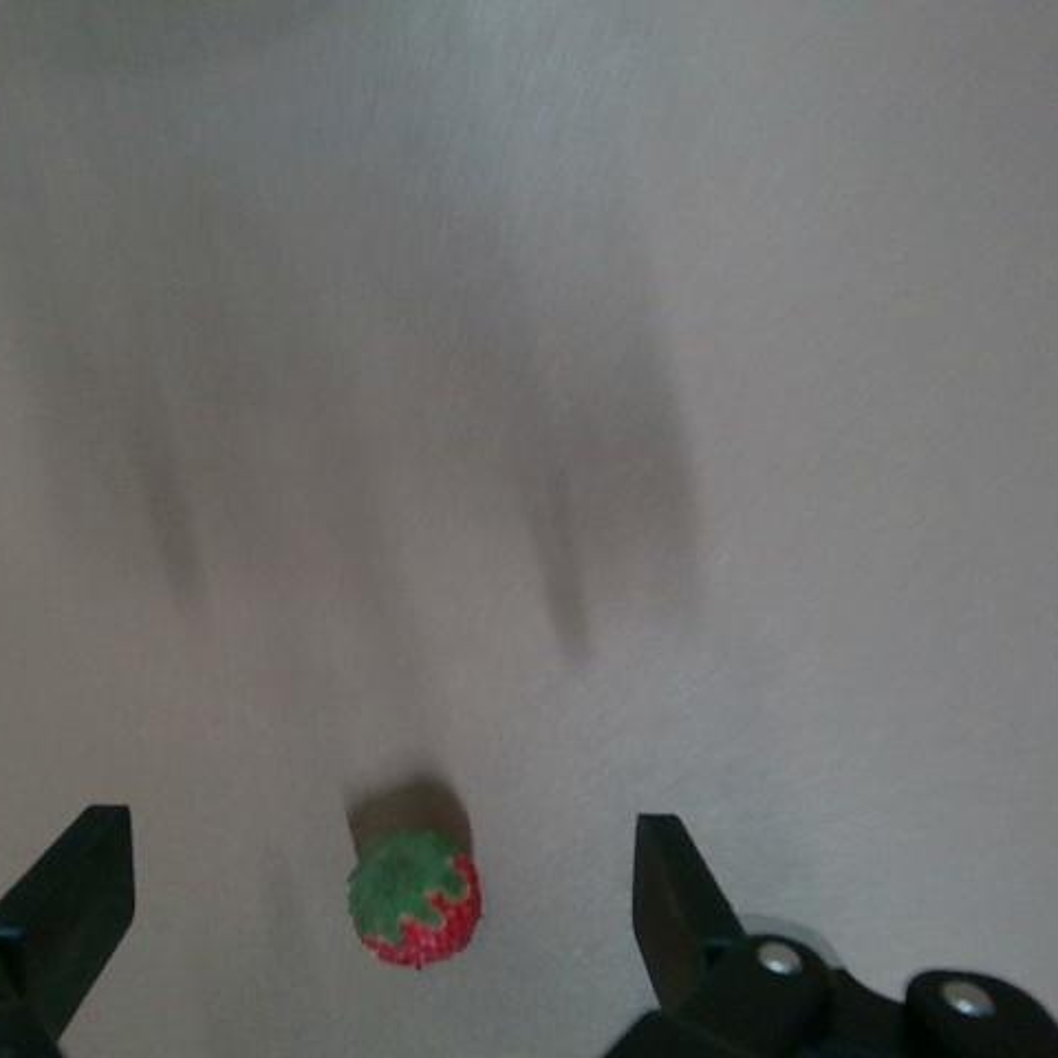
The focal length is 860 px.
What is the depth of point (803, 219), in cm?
18.9
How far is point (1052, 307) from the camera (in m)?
0.19
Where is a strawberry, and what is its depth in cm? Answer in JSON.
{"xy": [415, 887], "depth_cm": 20.5}
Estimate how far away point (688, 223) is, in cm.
19.2
